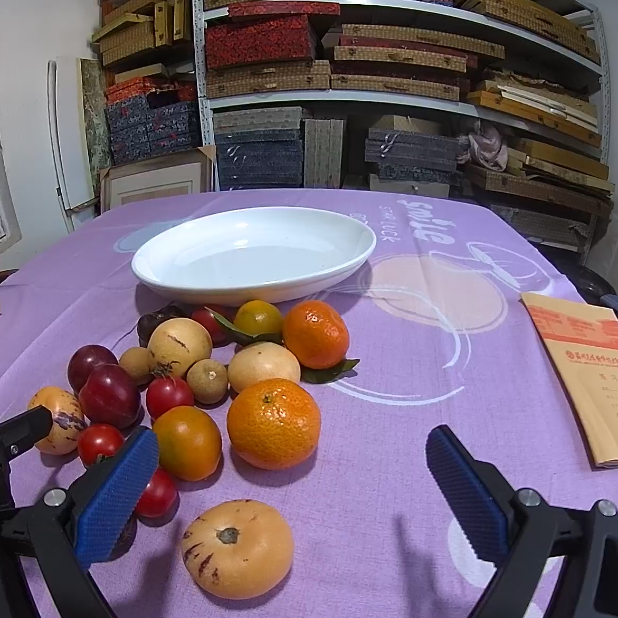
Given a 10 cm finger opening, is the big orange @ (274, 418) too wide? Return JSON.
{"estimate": false}
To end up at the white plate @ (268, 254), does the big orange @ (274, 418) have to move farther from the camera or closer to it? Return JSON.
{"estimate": "farther"}
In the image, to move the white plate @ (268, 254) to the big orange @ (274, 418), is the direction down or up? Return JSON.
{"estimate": "down"}
